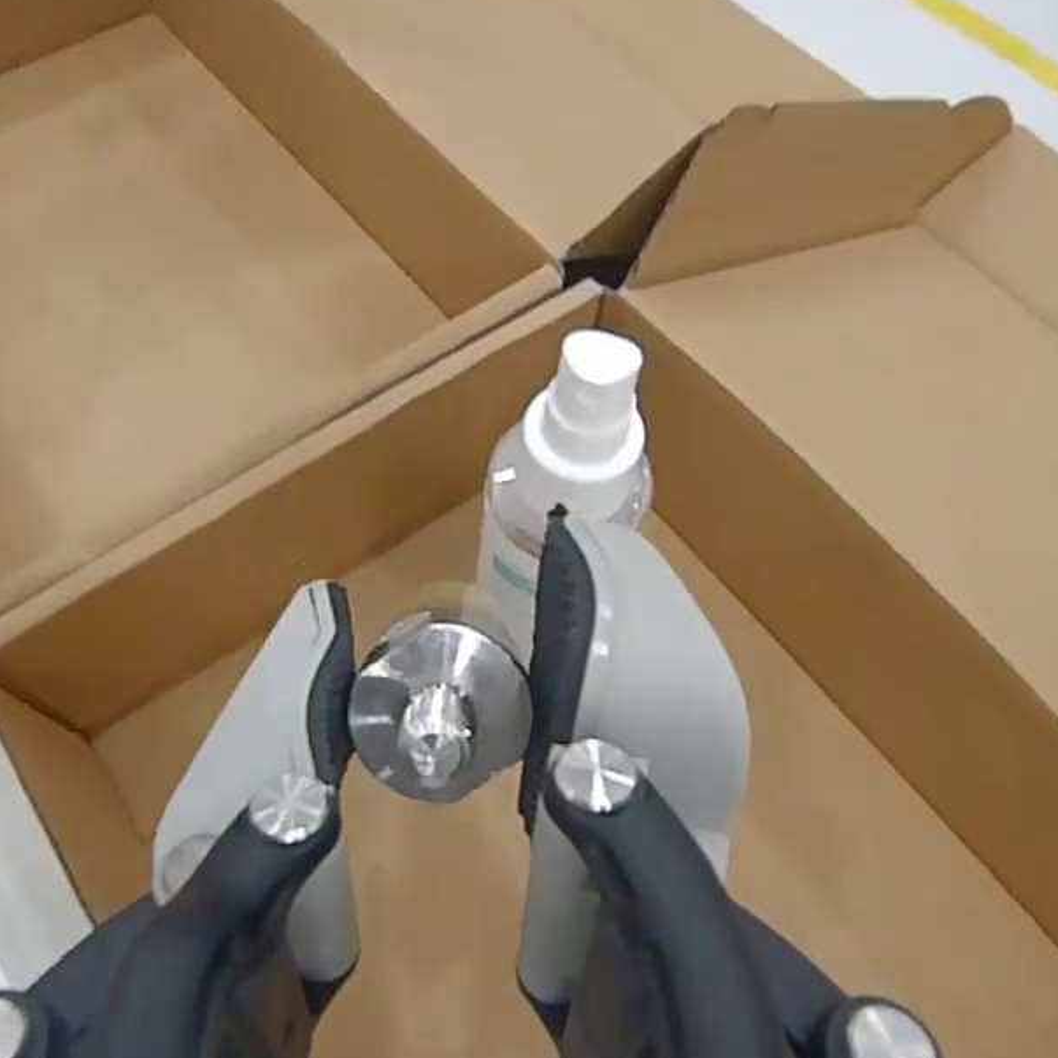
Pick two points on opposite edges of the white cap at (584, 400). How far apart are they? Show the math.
Real size ≈ 3.2 cm
Endpoints: (584, 330), (584, 483)
Size in pixels = 483 − 330 = 153 px
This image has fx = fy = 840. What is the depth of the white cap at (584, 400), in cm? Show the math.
Distance = focal length × real size ÷ size in pixels = 840 × 3.2 ÷ 153 = 17.6 cm
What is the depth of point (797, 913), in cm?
24.8
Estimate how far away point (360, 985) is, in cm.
23.9
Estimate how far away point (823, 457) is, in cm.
23.5
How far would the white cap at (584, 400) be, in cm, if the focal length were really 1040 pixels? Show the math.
Distance = focal length × real size ÷ size in pixels = 1040 × 3.2 ÷ 153 = 21.8 cm
